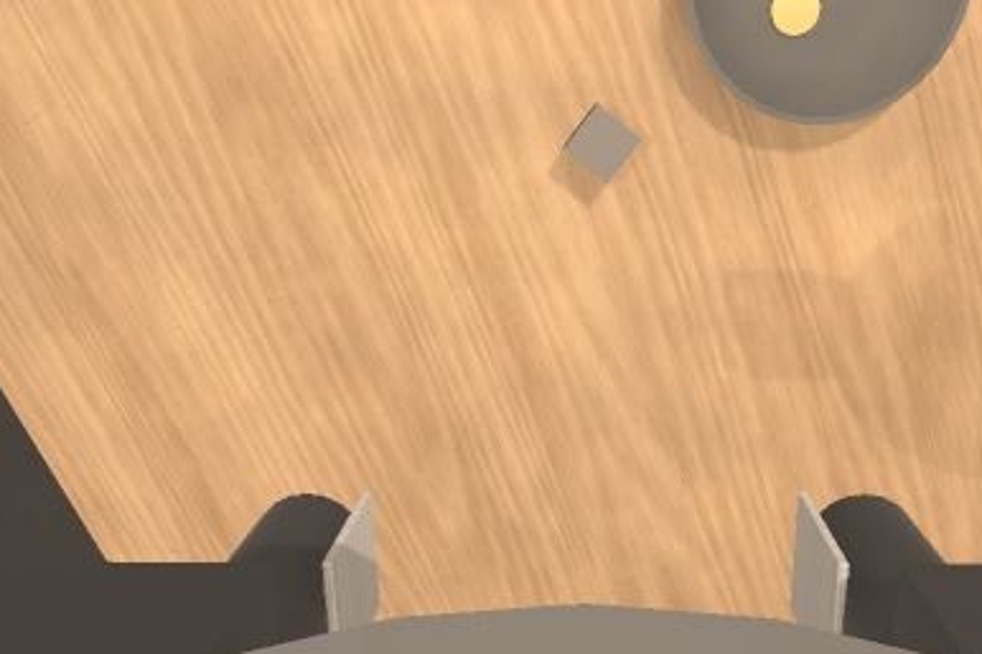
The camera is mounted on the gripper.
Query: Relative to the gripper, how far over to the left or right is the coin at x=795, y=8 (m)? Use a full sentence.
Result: The horizontal offset in the image from the tool tip to the coin at x=795, y=8 is 0.086 m to the right.
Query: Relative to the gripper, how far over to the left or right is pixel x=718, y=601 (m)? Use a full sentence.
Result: The horizontal offset in the image from the tool tip to pixel x=718, y=601 is 0.070 m to the right.
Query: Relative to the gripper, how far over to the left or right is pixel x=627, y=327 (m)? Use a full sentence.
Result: The horizontal offset in the image from the tool tip to pixel x=627, y=327 is 0.020 m to the right.
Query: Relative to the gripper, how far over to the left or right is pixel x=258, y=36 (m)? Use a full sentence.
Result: The horizontal offset in the image from the tool tip to pixel x=258, y=36 is 0.136 m to the left.
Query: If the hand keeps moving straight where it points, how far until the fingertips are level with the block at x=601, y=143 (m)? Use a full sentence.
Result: Only counting the approach direction, the block at x=601, y=143 is forward of the fingertip plane by 0.264 m.
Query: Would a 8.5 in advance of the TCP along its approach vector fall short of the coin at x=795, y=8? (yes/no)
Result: Yes
